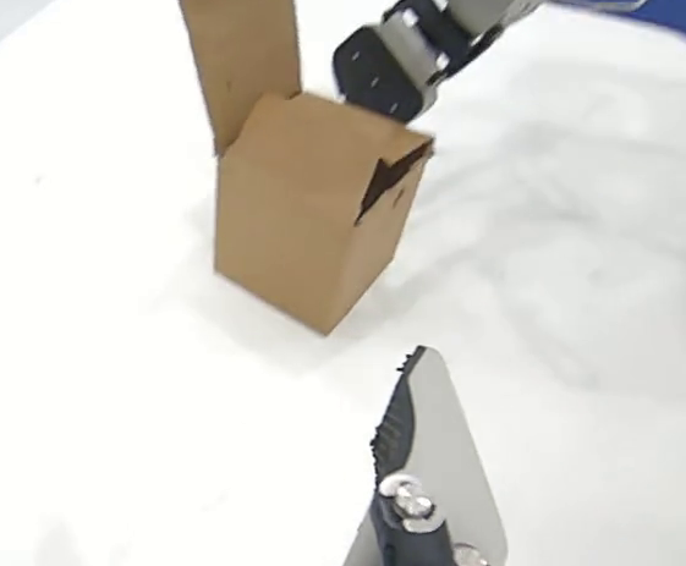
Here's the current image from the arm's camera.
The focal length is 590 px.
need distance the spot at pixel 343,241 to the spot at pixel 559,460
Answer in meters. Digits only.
0.147
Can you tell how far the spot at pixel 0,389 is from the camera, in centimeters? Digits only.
26.7
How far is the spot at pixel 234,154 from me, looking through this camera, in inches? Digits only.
11.7
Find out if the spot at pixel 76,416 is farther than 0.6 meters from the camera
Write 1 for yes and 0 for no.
0
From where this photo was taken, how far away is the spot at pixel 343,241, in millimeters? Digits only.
293
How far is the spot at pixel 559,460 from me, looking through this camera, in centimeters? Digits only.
31.0
